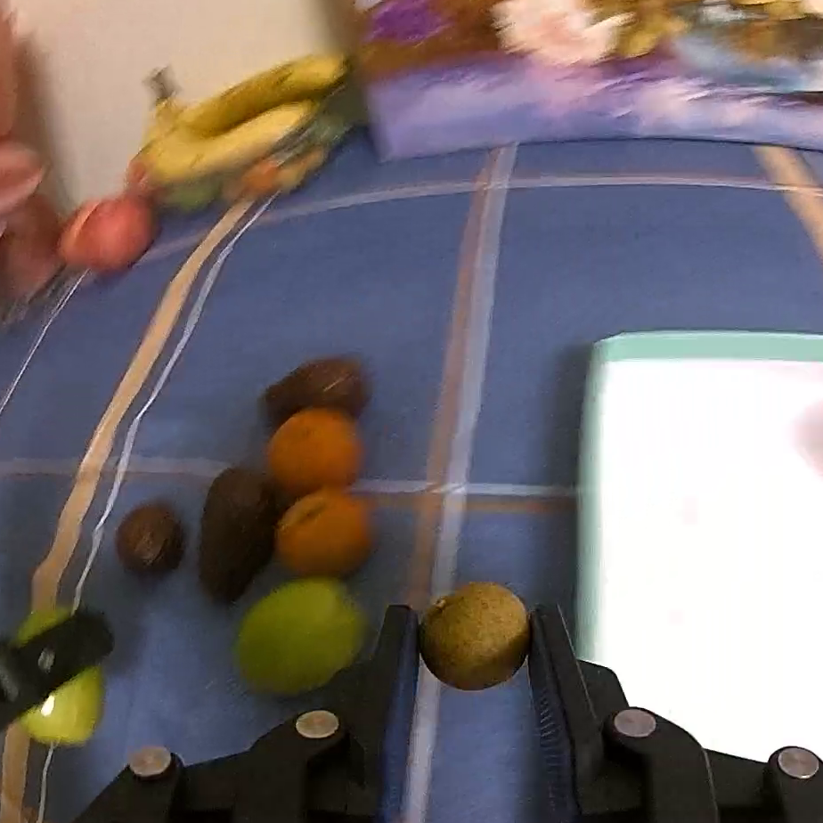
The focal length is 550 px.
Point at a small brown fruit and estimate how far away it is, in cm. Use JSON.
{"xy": [471, 631], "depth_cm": 11.0}
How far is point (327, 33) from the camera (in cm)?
35.6
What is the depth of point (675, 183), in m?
0.298
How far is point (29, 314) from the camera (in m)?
0.439
